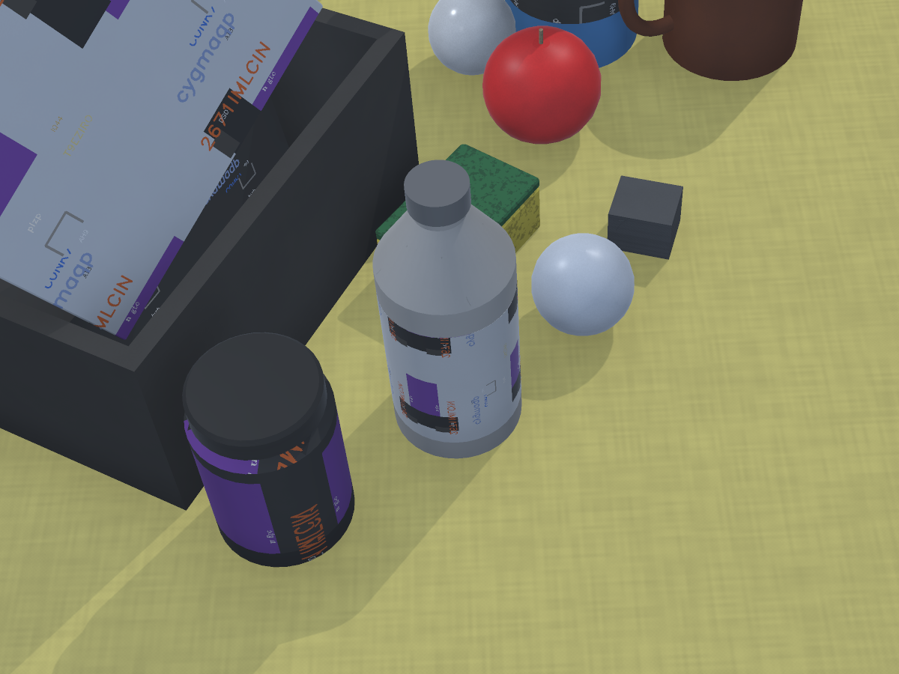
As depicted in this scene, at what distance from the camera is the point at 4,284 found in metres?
0.783

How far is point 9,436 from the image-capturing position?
811mm

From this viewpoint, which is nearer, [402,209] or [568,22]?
[402,209]

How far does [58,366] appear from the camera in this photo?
717 millimetres

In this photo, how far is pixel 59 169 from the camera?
0.668 meters

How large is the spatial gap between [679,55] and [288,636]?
0.465m

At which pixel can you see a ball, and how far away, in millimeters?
(583, 284), 788 millimeters

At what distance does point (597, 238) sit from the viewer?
2.637ft

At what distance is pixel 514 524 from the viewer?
0.756m

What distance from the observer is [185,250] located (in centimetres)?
82.2

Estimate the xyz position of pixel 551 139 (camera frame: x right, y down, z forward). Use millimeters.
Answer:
(62, -120, 902)

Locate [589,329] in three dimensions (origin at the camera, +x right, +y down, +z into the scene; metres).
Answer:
(0.076, -0.004, 0.804)

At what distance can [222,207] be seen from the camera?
2.765ft

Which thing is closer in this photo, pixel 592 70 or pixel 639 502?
pixel 639 502

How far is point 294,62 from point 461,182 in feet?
0.771

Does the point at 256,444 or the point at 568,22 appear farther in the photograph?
the point at 568,22

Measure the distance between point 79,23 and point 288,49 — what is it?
0.116 metres

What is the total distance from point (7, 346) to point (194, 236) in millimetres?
138
